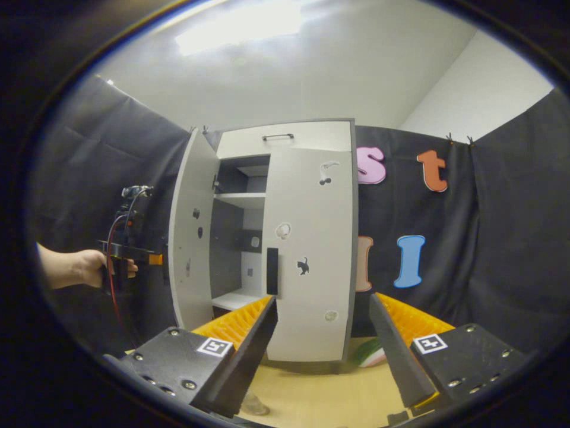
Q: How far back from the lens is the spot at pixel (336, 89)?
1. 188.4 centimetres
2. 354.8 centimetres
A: 1.
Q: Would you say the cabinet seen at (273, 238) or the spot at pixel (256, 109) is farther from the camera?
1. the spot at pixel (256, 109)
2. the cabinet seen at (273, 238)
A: 1.
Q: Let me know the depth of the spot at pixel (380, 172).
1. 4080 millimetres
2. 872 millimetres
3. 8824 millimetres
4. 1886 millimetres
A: 2.
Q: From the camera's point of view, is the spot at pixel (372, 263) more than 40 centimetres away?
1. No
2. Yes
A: 2.
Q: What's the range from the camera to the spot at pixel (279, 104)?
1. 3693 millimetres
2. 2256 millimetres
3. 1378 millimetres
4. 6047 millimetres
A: 2.
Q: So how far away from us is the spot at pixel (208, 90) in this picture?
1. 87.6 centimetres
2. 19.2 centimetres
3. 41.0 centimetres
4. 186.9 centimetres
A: 4.
